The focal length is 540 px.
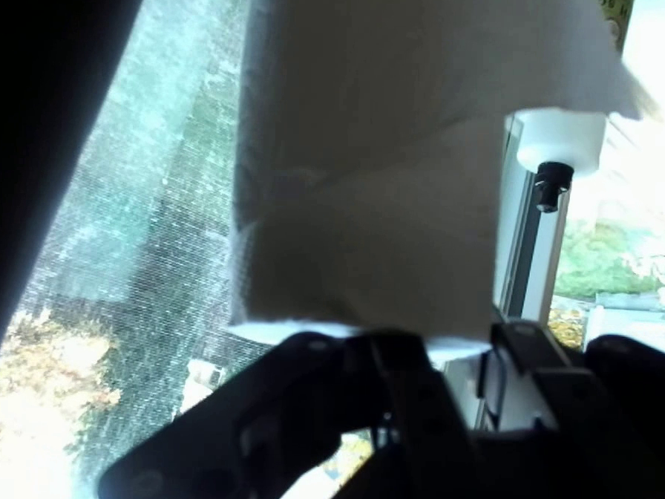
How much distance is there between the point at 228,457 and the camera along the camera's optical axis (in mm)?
88

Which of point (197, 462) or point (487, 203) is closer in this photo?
point (197, 462)

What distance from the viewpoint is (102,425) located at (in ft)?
1.142

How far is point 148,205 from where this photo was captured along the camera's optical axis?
36.6cm

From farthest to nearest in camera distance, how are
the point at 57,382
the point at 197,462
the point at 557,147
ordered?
the point at 557,147 → the point at 57,382 → the point at 197,462

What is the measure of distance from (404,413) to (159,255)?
30.8 centimetres

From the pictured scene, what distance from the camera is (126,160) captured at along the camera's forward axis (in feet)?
1.175

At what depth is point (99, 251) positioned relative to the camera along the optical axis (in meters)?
0.347

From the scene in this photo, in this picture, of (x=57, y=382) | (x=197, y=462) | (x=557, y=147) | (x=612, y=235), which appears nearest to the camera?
(x=197, y=462)

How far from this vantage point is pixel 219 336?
0.393 m

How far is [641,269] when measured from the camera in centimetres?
72.6

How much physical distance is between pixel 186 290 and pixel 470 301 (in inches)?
11.35

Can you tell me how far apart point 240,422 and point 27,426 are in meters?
0.294

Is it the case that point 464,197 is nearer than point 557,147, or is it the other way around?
point 464,197

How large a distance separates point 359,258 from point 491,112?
0.044 m

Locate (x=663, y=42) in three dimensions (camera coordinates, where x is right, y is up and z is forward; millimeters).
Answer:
(324, 202, 537)

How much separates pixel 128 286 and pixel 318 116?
275 millimetres

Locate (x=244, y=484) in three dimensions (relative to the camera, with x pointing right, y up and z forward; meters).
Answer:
(-0.014, -0.037, 0.085)

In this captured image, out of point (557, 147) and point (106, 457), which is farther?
point (557, 147)

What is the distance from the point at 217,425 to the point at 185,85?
0.336 metres

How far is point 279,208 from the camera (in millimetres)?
123

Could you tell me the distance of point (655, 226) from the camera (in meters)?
0.743

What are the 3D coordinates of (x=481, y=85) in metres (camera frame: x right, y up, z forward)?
(0.033, 0.037, 0.122)
